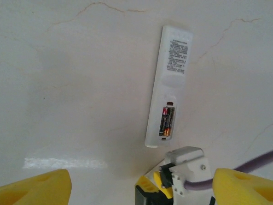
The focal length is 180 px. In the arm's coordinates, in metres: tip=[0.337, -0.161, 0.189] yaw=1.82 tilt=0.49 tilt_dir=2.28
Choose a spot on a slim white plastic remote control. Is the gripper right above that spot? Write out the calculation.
Slim white plastic remote control: pixel (171, 88)
Spot straight below the gripper: (86, 110)
Error right in the picture ≈ 0.120 m
Error up in the picture ≈ 0.025 m
Picture right, in the arm's axes = (cos(yaw), sin(yaw)) = (cos(1.82), sin(1.82)) = (-0.247, 0.969)
Picture up, in the arm's axes = (-sin(yaw), cos(yaw)) = (-0.969, -0.247)
Move = error right * picture right + error up * picture up = 0.120 * (-0.247, 0.969) + 0.025 * (-0.969, -0.247) = (-0.054, 0.110) m
Goal = tip + move = (0.337, -0.161) + (-0.054, 0.110) = (0.283, -0.051) m
Length of the move = sqrt((-0.054)^2 + 0.110^2) = 0.123 m
Lined up (within 0.02 m)? 0.123 >= 0.02, so no
